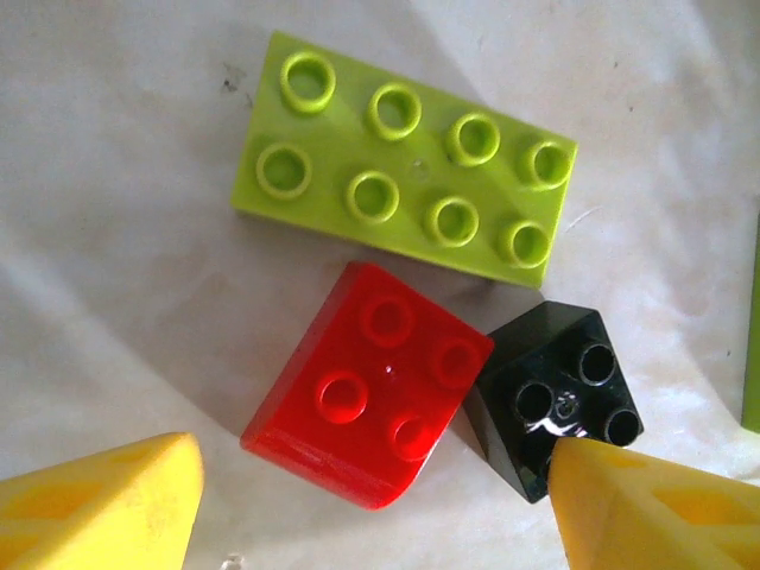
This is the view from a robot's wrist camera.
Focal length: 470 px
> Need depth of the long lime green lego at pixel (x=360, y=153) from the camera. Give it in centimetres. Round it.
Looks like 8 centimetres.
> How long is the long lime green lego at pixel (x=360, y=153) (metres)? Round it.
0.06 metres end to end.
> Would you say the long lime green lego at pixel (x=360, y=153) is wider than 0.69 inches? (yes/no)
yes
